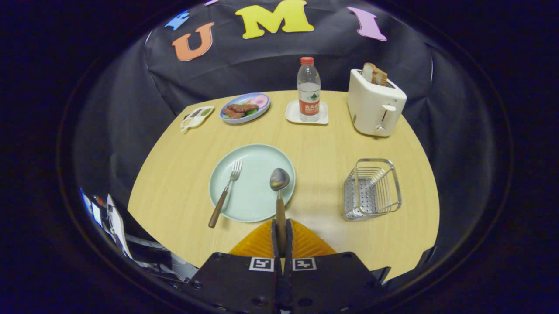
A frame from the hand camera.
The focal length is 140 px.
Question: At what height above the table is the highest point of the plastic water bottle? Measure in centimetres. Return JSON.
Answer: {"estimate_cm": 22.8}

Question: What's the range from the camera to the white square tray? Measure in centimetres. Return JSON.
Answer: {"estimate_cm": 45.4}

